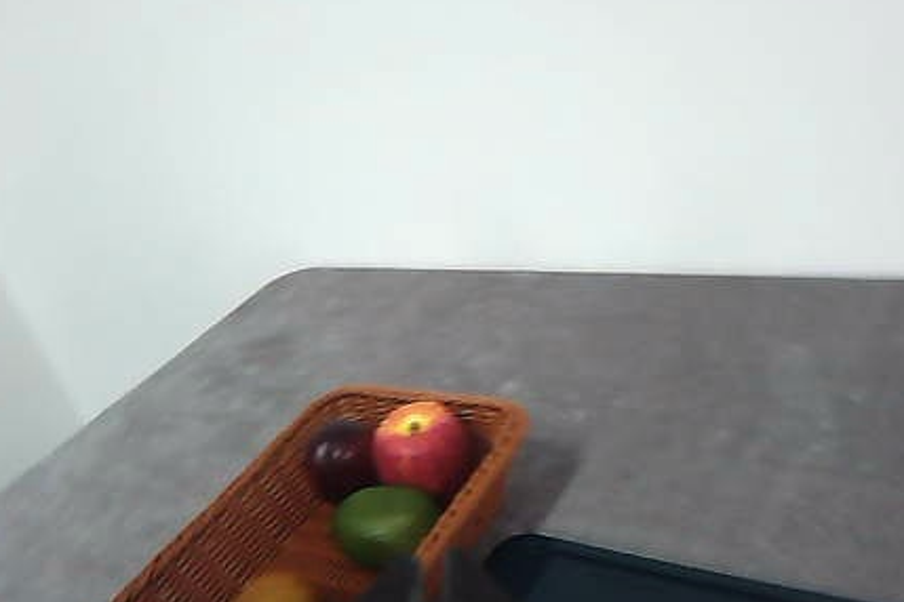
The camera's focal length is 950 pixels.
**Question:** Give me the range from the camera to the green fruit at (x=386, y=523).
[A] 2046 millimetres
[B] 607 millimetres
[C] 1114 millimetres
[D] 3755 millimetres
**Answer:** [B] 607 millimetres

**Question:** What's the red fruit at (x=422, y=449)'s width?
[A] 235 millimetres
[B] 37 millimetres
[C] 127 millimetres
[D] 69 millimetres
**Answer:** [D] 69 millimetres

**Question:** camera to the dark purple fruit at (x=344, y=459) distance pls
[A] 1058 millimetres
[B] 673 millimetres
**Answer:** [B] 673 millimetres

